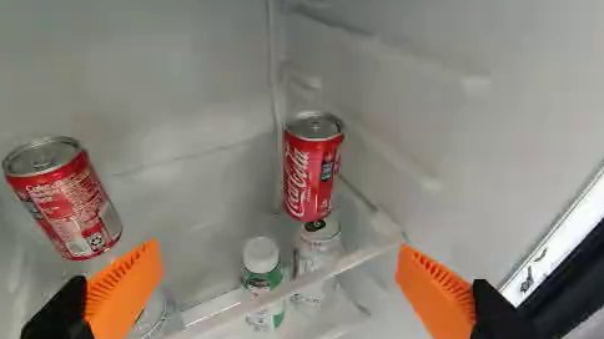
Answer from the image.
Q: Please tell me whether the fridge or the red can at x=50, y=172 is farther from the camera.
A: the red can
